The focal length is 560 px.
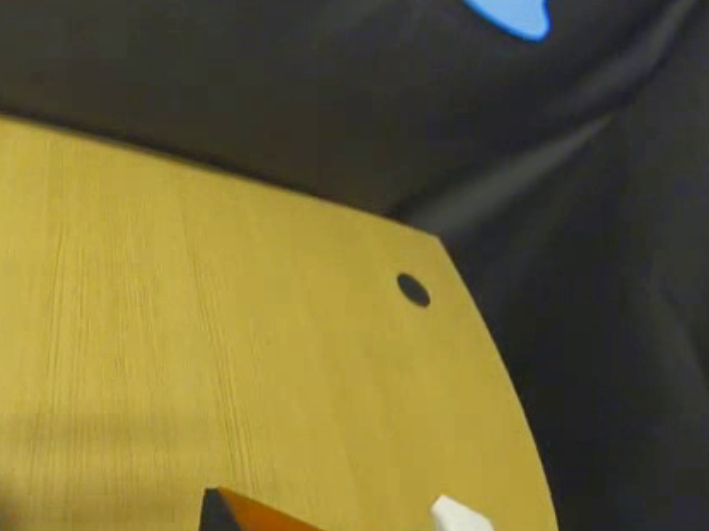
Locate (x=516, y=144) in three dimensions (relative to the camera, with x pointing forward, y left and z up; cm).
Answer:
(74.1, -24.6, 18.1)

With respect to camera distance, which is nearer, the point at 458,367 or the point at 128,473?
the point at 128,473

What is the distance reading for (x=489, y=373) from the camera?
26.21 inches

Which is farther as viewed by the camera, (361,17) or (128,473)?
(361,17)

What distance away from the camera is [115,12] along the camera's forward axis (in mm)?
411

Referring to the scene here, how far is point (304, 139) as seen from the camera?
606mm

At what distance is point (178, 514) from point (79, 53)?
0.451m

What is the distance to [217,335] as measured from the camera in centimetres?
42.3

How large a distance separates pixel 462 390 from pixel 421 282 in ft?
0.546

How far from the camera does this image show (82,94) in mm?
466

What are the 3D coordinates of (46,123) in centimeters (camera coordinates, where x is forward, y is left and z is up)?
(47.6, 30.1, 17.2)

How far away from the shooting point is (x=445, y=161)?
0.711m

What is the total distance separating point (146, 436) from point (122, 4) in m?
0.408

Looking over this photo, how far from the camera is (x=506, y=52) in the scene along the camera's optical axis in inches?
23.91

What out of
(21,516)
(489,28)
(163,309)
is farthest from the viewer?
(489,28)

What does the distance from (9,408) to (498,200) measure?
2.351 ft

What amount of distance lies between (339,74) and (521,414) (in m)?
0.489

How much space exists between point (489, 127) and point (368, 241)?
23.8 cm

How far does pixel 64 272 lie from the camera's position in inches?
14.64

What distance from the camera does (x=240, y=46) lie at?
1.605ft

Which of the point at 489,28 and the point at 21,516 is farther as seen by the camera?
the point at 489,28

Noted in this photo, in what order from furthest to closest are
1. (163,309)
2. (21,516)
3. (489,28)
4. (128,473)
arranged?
(489,28) → (163,309) → (128,473) → (21,516)

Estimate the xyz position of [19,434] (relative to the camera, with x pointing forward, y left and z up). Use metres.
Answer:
(0.260, 0.185, -0.116)
